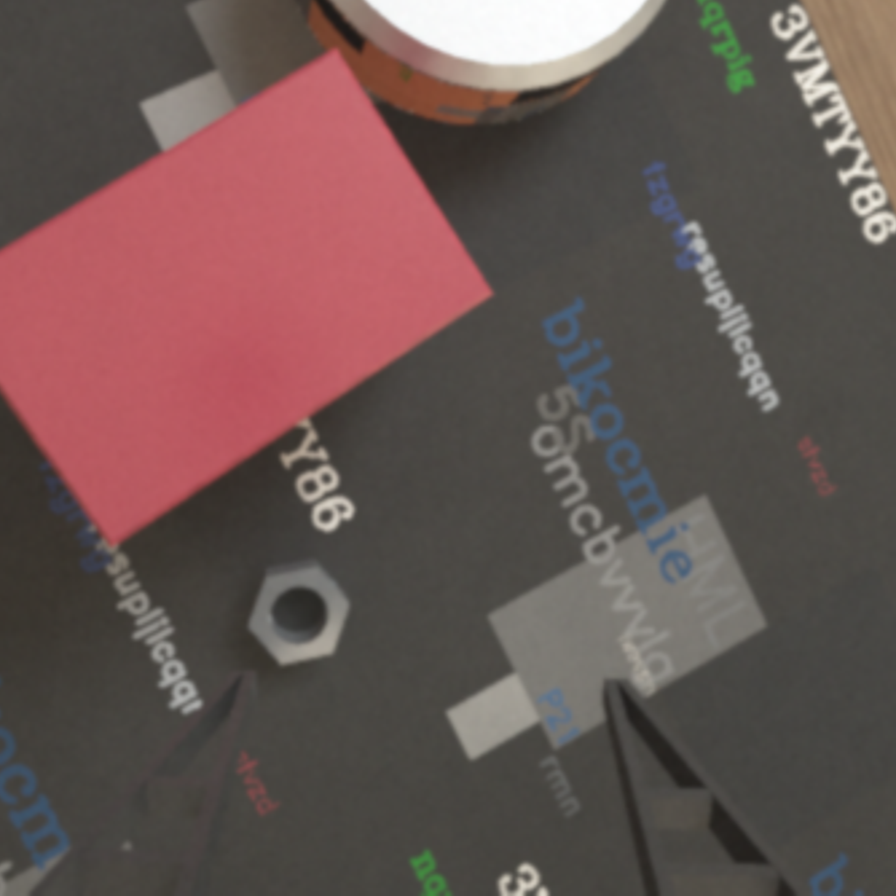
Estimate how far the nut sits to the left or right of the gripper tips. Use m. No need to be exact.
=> Probably 0.03 m to the left.
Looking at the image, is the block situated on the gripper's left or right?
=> Left, I think.
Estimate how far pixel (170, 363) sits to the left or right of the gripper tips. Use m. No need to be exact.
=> About 0.04 m to the left, I think.
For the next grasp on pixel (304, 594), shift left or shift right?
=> Going by the photo, left.
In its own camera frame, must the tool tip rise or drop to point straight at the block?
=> That's a move up.
